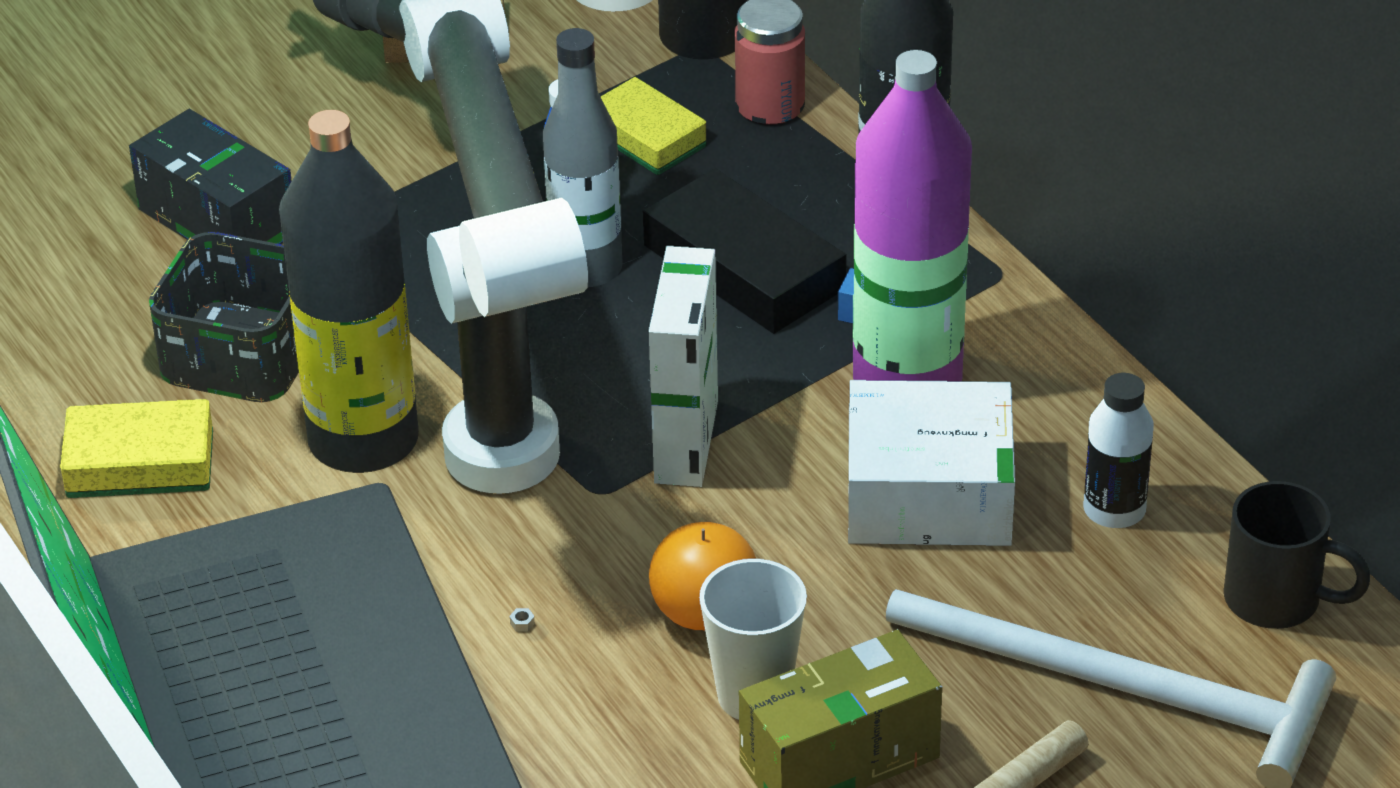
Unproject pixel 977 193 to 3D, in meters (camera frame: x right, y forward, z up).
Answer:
(0.320, 4.135, 0.231)

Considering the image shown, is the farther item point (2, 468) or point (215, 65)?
point (215, 65)

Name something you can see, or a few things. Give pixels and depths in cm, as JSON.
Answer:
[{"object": "jar", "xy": [770, 61], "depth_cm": 307.1}]

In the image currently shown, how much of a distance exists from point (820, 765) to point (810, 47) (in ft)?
6.444

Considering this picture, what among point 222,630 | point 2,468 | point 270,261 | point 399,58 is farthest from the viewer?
point 399,58

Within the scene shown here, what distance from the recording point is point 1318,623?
8.738 feet

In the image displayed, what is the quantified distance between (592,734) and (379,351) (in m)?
0.352

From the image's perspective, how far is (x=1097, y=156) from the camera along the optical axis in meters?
4.182

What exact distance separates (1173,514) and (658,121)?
24.12 inches

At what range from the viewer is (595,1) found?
128.04 inches

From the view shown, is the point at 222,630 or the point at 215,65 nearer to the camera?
the point at 222,630

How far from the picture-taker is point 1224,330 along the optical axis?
3949 mm

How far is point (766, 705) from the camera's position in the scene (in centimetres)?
250.8

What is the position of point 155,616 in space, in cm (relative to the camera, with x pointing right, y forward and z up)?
(-40.6, 267.4, -16.6)

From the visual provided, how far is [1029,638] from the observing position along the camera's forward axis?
2.622 m

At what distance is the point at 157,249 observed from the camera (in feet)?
9.886

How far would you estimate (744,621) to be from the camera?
2608mm

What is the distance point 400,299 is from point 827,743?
501 millimetres
